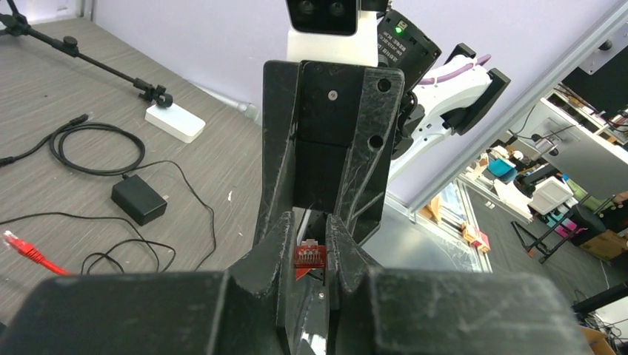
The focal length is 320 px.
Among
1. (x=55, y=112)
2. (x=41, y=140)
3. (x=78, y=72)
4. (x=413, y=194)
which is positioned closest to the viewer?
(x=41, y=140)

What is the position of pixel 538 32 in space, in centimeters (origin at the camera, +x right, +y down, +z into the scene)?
(45.8, -30.1, 64.4)

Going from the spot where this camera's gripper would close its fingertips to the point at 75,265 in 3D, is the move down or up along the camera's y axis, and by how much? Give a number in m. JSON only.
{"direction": "down", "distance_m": 0.093}

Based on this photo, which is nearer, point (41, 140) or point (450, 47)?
point (41, 140)

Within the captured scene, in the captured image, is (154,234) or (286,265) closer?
(286,265)

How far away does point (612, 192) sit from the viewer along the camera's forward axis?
2.993 ft

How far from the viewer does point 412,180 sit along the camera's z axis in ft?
2.958

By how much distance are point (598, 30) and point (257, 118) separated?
75.8 centimetres

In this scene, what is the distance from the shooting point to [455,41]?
2.235 ft

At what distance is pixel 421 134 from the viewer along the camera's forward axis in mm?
526

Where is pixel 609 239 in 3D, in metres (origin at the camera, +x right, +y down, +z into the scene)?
(3.984, 0.814, 4.270)

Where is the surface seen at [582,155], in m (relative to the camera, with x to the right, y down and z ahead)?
(0.768, -0.069, 0.904)

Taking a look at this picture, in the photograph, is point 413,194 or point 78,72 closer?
point 78,72

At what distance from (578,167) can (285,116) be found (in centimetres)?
108.9

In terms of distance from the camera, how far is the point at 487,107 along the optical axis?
48.3cm

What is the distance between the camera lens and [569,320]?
0.107 ft

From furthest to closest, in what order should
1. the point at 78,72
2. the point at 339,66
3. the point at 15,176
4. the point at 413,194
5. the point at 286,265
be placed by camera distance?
the point at 413,194 → the point at 78,72 → the point at 15,176 → the point at 339,66 → the point at 286,265

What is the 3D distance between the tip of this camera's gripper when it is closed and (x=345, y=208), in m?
0.025

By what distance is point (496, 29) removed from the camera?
65.5 centimetres

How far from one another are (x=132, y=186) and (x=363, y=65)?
0.440 m

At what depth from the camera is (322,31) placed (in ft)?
0.630

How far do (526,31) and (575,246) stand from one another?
509.0 centimetres

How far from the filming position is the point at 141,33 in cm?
82.1

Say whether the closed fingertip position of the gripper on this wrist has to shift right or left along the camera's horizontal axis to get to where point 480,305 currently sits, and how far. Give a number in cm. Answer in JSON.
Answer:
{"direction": "right", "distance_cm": 1.9}

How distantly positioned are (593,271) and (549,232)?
89.5 cm

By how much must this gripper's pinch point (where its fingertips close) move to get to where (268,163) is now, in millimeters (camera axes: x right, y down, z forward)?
(-23, -27, 30)

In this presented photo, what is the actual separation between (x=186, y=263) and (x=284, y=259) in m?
0.453
